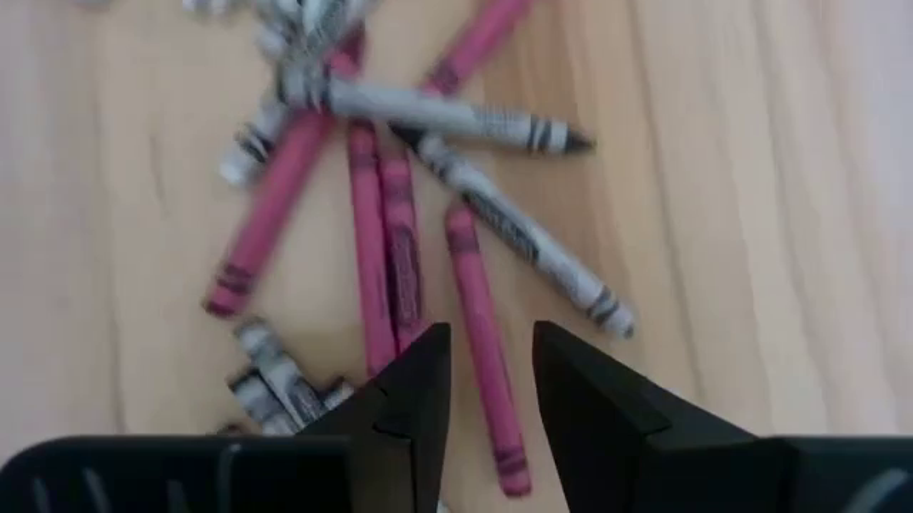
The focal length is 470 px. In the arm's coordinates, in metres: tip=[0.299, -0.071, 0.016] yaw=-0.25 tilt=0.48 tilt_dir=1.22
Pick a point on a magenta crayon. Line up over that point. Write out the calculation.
Magenta crayon: pixel (492, 379)
Going straight down, the gripper lands at: (487, 334)
Error right in the picture ≈ 0.002 m
Error up in the picture ≈ -0.012 m
Picture right, in the arm's axes = (cos(yaw), sin(yaw)) = (cos(-0.25), sin(-0.25)) = (0.969, -0.247)
Picture up, in the arm's axes = (-sin(yaw), cos(yaw)) = (0.247, 0.969)
Move = error right × picture right + error up × picture up = 0.002 × (0.969, -0.247) + (-0.012) × (0.247, 0.969) = (-0.001, -0.012) m
New position = tip + move = (0.299, -0.071) + (-0.001, -0.012) = (0.298, -0.083) m
Distance to move = √((-0.001)² + (-0.012)²) = 0.012 m
Lined up already (within 0.02 m)? 0.012 < 0.02, so yes
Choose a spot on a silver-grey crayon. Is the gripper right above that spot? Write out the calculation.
Silver-grey crayon: pixel (515, 227)
Going straight down, the gripper lands at: (487, 334)
Error right in the picture ≈ 0.008 m
Error up in the picture ≈ 0.030 m
Picture right, in the arm's axes = (cos(yaw), sin(yaw)) = (cos(-0.25), sin(-0.25)) = (0.969, -0.247)
Picture up, in the arm's axes = (-sin(yaw), cos(yaw)) = (0.247, 0.969)
Move = error right × picture right + error up × picture up = 0.008 × (0.969, -0.247) + 0.030 × (0.247, 0.969) = (0.015, 0.027) m
New position = tip + move = (0.299, -0.071) + (0.015, 0.027) = (0.314, -0.044) m
Distance to move = √(0.015² + 0.027²) = 0.031 m
Lined up (within 0.02 m)? 0.031 ≥ 0.02, so no
